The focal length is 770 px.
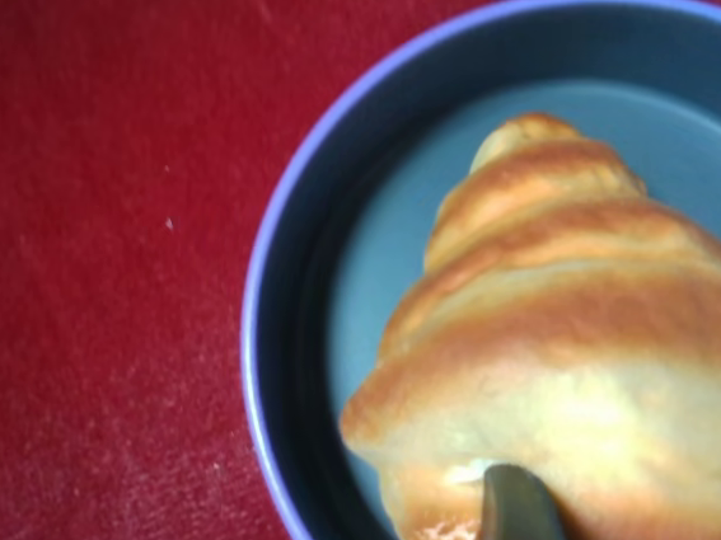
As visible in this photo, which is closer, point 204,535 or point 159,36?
point 204,535

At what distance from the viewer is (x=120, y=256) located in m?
0.20

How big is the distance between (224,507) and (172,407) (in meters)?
0.03

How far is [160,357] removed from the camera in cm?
19.5

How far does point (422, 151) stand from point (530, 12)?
0.143ft

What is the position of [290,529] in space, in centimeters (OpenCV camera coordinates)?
(-1.3, 4.8, 14.2)

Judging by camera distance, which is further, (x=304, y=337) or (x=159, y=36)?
(x=159, y=36)

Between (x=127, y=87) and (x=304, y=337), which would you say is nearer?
(x=304, y=337)

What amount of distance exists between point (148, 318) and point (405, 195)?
0.07m

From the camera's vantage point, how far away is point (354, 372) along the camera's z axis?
0.606ft

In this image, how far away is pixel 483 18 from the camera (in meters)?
0.16

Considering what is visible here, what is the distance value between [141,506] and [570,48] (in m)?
0.15

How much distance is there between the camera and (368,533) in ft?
0.55

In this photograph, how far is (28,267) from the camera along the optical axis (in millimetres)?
203

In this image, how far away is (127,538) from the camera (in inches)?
7.35

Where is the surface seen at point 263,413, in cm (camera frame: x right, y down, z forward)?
(-1.9, 2.8, 15.2)

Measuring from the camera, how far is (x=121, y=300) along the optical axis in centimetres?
19.8

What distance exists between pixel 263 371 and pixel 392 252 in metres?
0.05

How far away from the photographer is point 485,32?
0.17 metres

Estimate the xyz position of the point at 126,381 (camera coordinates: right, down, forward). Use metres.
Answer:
(-0.059, 0.028, 0.194)

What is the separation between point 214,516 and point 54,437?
45mm
